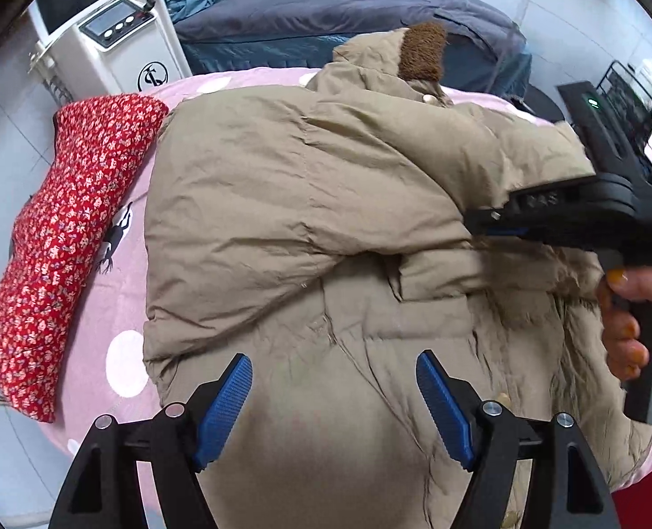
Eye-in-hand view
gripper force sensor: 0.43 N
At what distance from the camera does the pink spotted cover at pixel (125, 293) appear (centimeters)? 24.8 cm
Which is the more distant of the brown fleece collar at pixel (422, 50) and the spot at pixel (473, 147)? the brown fleece collar at pixel (422, 50)
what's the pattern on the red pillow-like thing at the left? small white flowers
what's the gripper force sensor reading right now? the gripper force sensor reads 0.43 N.
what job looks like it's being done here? folding a padded coat
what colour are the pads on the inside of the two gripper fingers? blue
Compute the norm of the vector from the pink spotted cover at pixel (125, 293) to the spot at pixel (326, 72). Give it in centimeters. 34.7 cm
